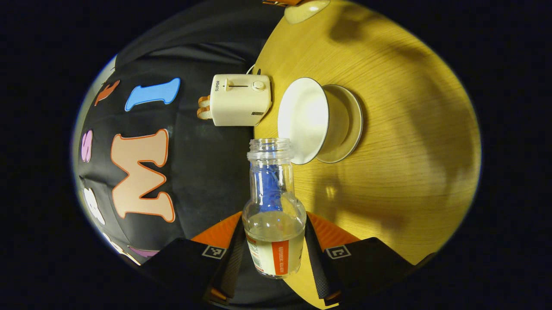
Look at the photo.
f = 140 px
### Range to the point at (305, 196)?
around 9.2 inches

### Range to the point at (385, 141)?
around 4.2 inches

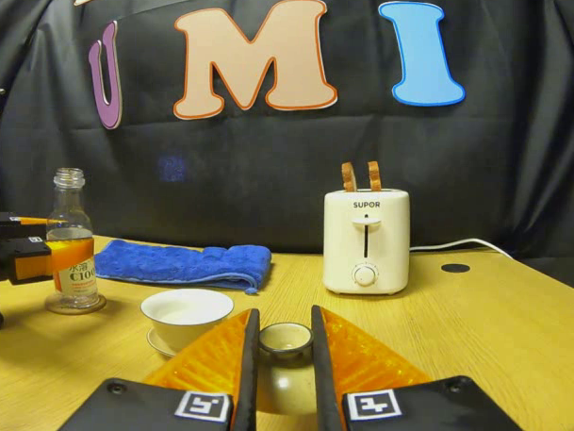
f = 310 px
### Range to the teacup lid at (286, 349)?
around 4.7 inches

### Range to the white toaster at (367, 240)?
around 16.2 inches

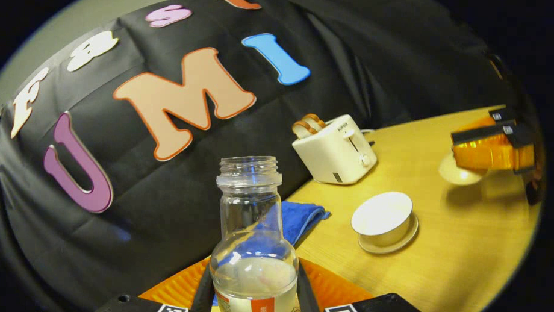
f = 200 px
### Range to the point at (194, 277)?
around 3.7 inches

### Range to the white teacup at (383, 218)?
around 8.5 inches

